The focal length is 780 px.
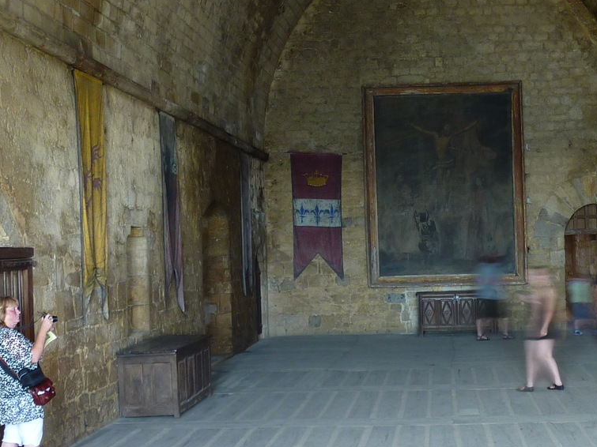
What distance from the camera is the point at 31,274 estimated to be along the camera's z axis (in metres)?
6.93

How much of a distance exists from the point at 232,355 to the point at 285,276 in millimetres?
2958

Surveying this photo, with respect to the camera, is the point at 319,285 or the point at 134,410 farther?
the point at 319,285

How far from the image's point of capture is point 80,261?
7840 millimetres

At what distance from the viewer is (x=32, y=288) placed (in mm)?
6960

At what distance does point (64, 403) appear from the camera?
7261 mm

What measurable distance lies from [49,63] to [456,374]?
6033mm

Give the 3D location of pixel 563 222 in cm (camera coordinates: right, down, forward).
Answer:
(507, -4, 1442)

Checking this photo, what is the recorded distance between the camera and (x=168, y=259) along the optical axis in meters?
9.99

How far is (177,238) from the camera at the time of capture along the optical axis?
1022 cm

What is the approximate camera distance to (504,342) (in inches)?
511

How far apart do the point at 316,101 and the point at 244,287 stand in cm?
410

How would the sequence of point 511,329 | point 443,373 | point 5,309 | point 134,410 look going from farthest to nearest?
point 511,329, point 443,373, point 134,410, point 5,309

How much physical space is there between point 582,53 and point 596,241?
12.1 feet

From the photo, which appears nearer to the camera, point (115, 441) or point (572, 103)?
point (115, 441)

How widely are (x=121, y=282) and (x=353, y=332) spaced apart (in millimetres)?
7014

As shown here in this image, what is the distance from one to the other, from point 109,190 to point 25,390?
3.16 metres

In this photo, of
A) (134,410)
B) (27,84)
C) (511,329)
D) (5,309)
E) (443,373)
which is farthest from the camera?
(511,329)

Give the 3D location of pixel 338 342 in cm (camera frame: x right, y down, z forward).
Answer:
(72, 213, 1389)

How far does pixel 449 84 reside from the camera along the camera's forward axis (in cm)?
1488

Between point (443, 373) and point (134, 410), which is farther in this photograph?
point (443, 373)

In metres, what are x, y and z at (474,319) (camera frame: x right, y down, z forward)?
(3.31, 1.80, 14.27)

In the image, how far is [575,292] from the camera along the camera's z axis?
14224 millimetres
